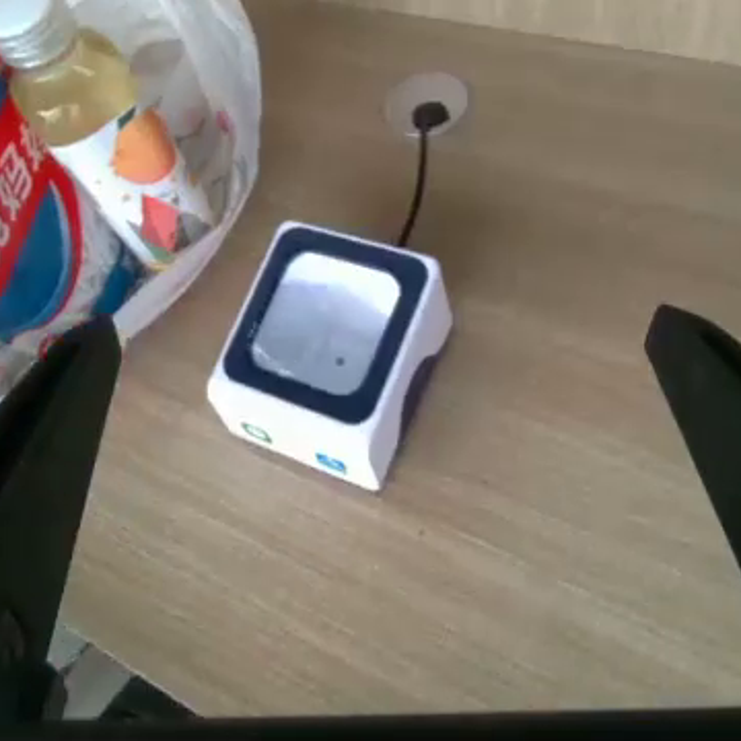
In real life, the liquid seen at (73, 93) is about 2.2 inches long.
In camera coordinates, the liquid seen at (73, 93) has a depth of 12.9 inches.
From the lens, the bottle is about 13.6 inches away.
